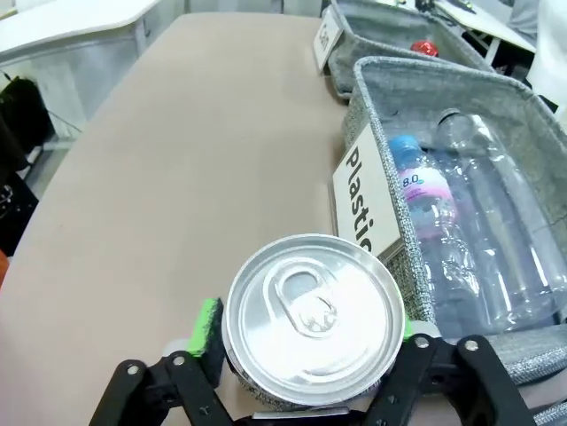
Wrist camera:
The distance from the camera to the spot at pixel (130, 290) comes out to 22.1 cm.
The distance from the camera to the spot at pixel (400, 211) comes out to 17.0 cm.
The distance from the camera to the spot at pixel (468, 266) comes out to 19.3 cm.
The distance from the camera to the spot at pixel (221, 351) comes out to 11.6 cm.
